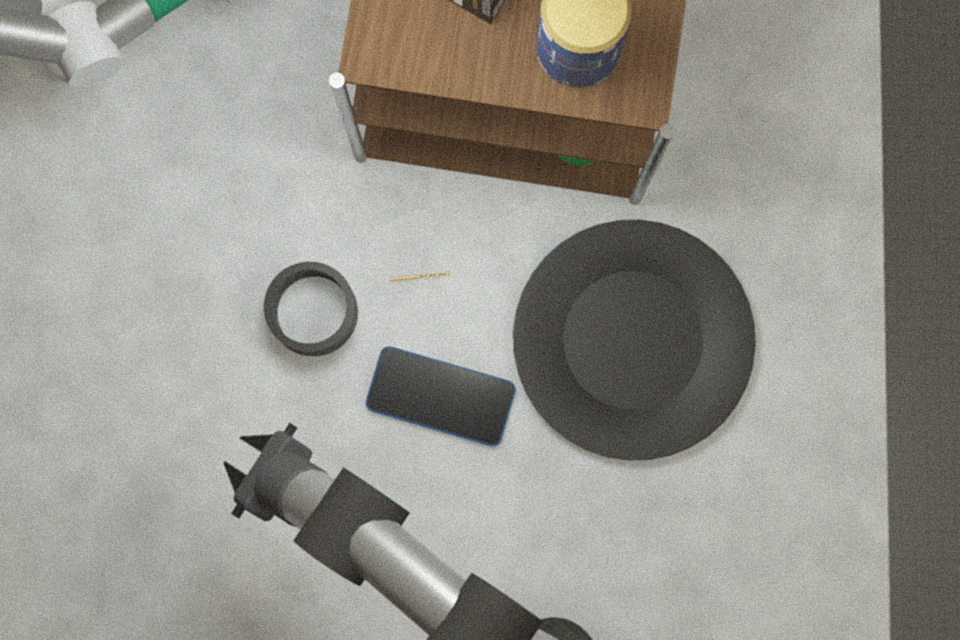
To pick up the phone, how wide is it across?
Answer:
Approximately 0.07 m.
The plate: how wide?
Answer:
Approximately 0.25 m.
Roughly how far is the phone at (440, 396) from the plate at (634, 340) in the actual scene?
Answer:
Approximately 0.21 m.
